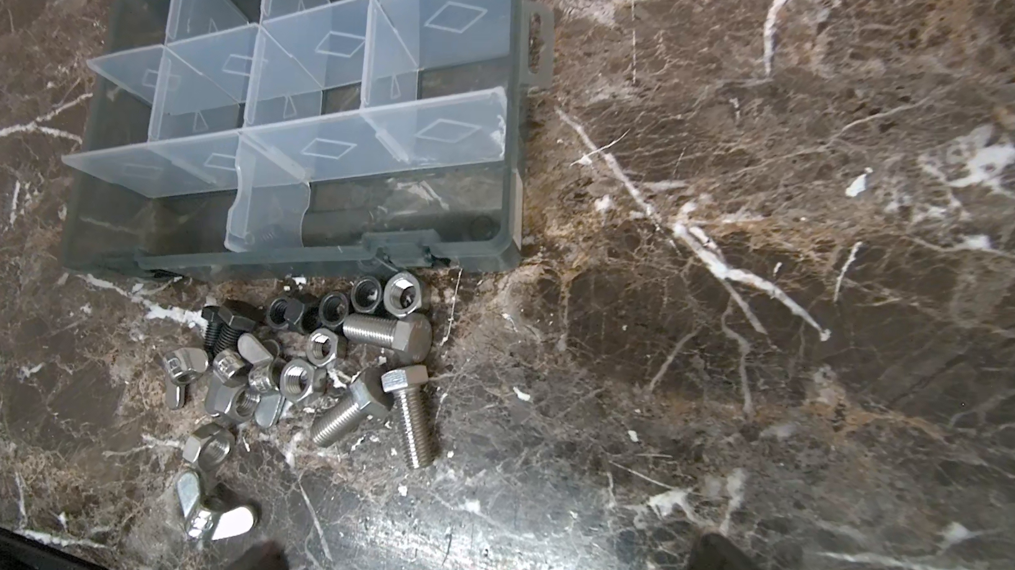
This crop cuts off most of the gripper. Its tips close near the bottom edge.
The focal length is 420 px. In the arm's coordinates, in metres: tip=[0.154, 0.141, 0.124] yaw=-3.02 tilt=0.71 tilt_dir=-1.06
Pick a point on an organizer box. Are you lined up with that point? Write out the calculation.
Organizer box: pixel (509, 211)
Where the gripper would land, going straight down: (560, 473)
Error right in the picture ≈ -0.014 m
Error up in the picture ≈ 0.110 m
Picture right, in the arm's axes = (cos(yaw), sin(yaw)) = (cos(-3.02), sin(-3.02)) = (-0.993, -0.121)
Picture up, in the arm's axes = (-sin(yaw), cos(yaw)) = (0.121, -0.993)
Move = error right × picture right + error up × picture up = -0.014 × (-0.993, -0.121) + 0.110 × (0.121, -0.993) = (0.027, -0.108) m
Goal = tip + move = (0.154, 0.141) + (0.027, -0.108) = (0.181, 0.033) m
Length of the move = √(0.027² + (-0.108)²) = 0.111 m
Lined up (within 0.02 m)? 0.111 ≥ 0.02, so no
